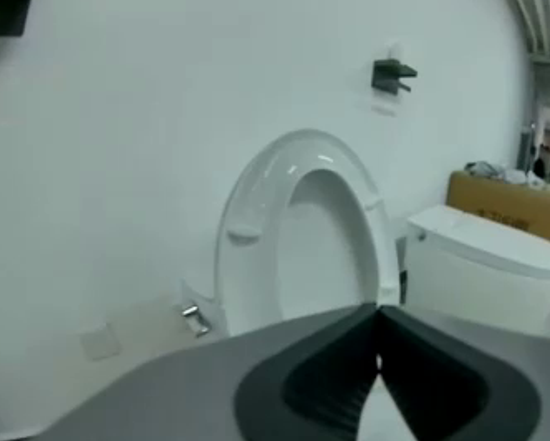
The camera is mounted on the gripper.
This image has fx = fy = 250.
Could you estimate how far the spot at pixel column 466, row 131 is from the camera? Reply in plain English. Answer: The z-distance from the camera to the spot at pixel column 466, row 131 is 1290 millimetres.
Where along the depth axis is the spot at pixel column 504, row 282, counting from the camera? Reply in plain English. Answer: The distance between the lens and the spot at pixel column 504, row 282 is 618 millimetres.
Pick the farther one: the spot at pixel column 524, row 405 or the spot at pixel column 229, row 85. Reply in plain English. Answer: In this photo, of the spot at pixel column 524, row 405 and the spot at pixel column 229, row 85, the more distant one is the spot at pixel column 229, row 85.
